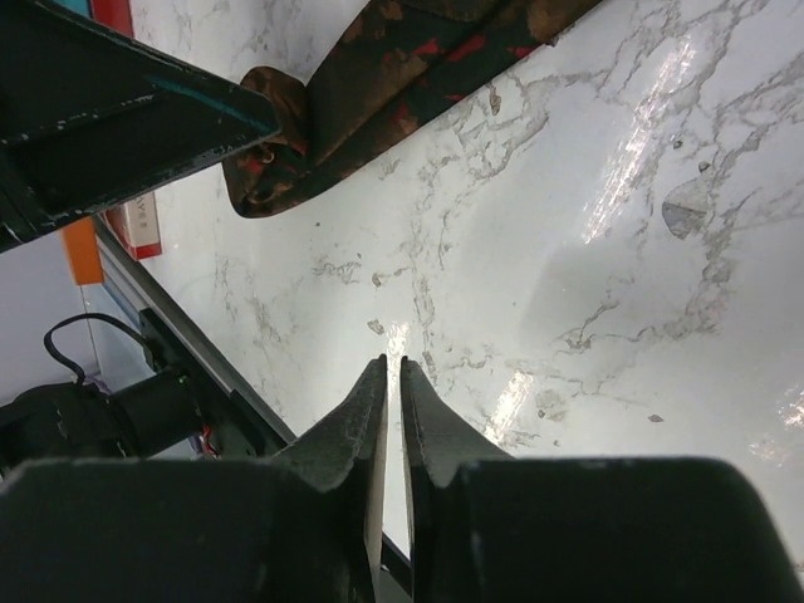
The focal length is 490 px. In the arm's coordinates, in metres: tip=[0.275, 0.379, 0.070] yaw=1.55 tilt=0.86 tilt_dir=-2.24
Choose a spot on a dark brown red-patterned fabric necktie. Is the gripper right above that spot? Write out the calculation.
Dark brown red-patterned fabric necktie: pixel (408, 57)
Going straight down, the gripper lands at: (496, 314)
Offset right in the picture ≈ -0.027 m
Offset up in the picture ≈ 0.088 m
Picture right, in the arm's axes = (cos(yaw), sin(yaw)) = (cos(1.55), sin(1.55)) = (0.021, 1.000)
Picture up, in the arm's axes = (-sin(yaw), cos(yaw)) = (-1.000, 0.021)
Move = offset right * picture right + offset up * picture up = -0.027 * (0.021, 1.000) + 0.088 * (-1.000, 0.021) = (-0.089, -0.025) m
Target = tip + move = (0.275, 0.379) + (-0.089, -0.025) = (0.186, 0.354) m
Distance to move = sqrt((-0.089)^2 + (-0.025)^2) = 0.092 m
Lined up (within 0.02 m)? 0.092 >= 0.02, so no
